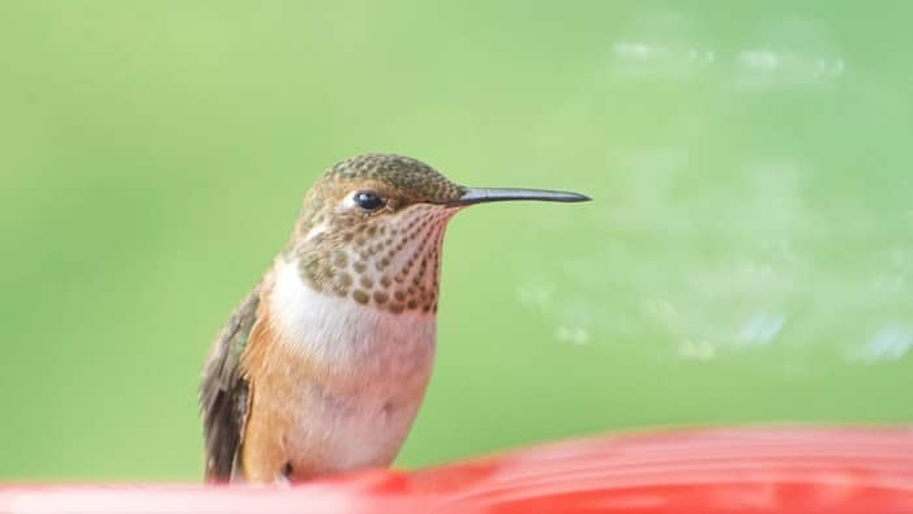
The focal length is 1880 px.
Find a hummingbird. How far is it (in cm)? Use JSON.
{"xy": [338, 326], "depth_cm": 23.9}
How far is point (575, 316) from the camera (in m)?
0.31
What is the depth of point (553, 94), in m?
0.31
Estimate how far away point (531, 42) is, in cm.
31.0
